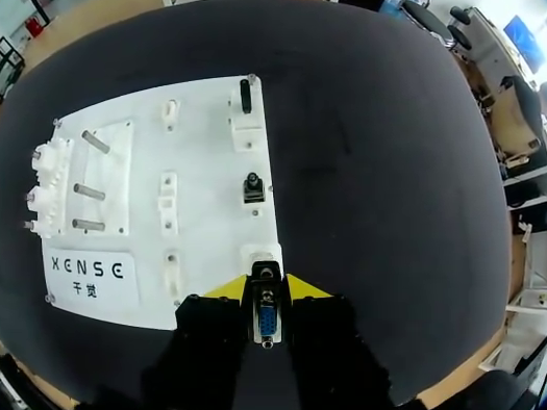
[request] Nearer to camera: the multi-pin plug located at (266, 317), or point (213, 119)?
[reply] The multi-pin plug located at (266, 317)
[request] In terms of depth, which comes first from the camera: point (406, 72) or point (314, 151)?
[reply] Point (314, 151)
[request] At what distance from the camera does point (178, 157) appear? (in centimetres)
[reply] Approx. 19.1 cm
[request] Give me the depth of point (233, 67). (in centimetres)
[reply] Approx. 22.0 cm
